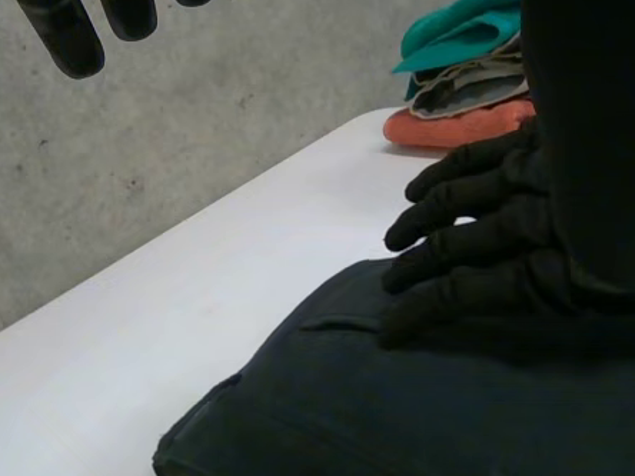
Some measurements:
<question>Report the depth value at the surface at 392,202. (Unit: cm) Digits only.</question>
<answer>56.8</answer>
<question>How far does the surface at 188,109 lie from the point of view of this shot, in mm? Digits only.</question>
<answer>741</answer>
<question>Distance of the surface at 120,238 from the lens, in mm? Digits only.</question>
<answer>699</answer>
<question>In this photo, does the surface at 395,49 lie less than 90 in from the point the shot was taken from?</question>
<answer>Yes</answer>
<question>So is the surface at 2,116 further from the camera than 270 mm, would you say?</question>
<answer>Yes</answer>
